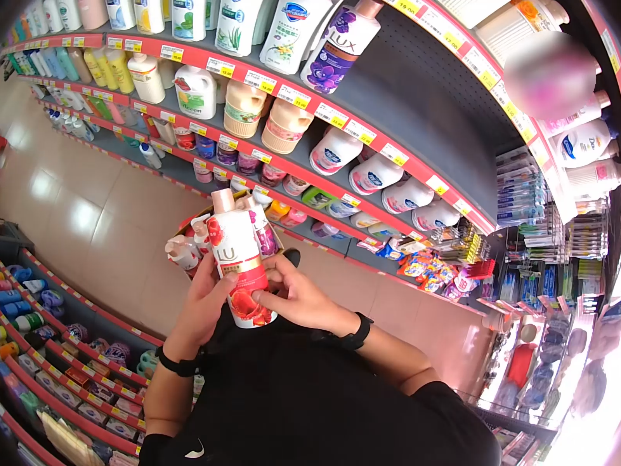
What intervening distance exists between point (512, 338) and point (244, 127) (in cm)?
333.1

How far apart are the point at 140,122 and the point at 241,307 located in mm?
901

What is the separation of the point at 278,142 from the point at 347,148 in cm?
21.2

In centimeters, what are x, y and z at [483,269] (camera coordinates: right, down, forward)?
(119.3, 25.4, 132.1)

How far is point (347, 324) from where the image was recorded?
0.342 m

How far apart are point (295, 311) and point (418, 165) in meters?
0.391

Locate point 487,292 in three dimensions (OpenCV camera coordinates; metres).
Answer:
(1.404, 0.471, 1.472)

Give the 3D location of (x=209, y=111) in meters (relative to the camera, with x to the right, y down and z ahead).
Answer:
(-0.282, -0.338, 0.559)

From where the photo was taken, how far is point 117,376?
0.598 meters

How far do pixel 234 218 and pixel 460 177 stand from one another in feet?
2.000

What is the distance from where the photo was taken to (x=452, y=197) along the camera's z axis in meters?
0.515

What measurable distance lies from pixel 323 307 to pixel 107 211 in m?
1.507

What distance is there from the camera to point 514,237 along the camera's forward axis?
86.6 cm

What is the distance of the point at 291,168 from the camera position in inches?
30.41

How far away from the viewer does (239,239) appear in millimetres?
325

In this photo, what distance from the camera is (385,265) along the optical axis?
153.6 centimetres

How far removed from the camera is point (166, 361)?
10.86 inches

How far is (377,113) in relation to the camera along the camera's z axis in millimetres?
481
